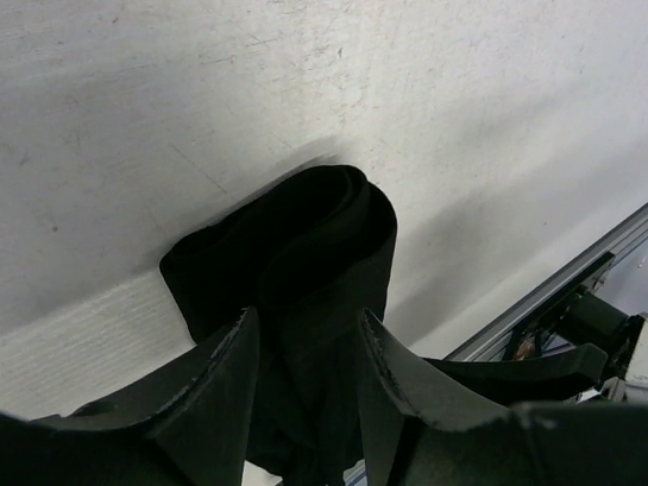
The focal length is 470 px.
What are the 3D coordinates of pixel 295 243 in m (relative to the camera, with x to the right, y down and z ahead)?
(-0.010, 0.000, 0.160)

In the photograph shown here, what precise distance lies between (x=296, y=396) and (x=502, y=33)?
18.6 cm

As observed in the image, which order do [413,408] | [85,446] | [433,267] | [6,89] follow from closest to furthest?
[85,446] → [413,408] → [6,89] → [433,267]

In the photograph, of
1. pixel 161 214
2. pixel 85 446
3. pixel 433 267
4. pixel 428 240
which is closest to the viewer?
pixel 85 446

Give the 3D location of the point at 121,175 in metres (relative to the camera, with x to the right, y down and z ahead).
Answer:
(-0.058, -0.019, 0.135)

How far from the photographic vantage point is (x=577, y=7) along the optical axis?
244 mm

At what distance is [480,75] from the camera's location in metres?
0.221

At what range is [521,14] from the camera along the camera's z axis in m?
0.217

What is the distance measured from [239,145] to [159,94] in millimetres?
32

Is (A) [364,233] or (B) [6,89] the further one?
(A) [364,233]

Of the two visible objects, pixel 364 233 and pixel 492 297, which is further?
pixel 492 297

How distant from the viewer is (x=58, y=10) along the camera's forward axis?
107 millimetres

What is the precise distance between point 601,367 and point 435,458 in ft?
0.732

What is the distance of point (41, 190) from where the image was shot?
0.402ft

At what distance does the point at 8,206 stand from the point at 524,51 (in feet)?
0.757

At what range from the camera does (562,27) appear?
9.66 inches

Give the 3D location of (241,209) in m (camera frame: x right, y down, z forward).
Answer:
(-0.029, -0.012, 0.168)

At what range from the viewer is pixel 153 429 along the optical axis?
0.058m

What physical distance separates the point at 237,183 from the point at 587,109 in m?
0.269

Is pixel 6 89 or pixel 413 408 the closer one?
pixel 413 408

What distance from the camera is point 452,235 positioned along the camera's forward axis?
0.286 metres

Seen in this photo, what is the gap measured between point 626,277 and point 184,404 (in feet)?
2.795

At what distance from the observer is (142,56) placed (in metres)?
0.123
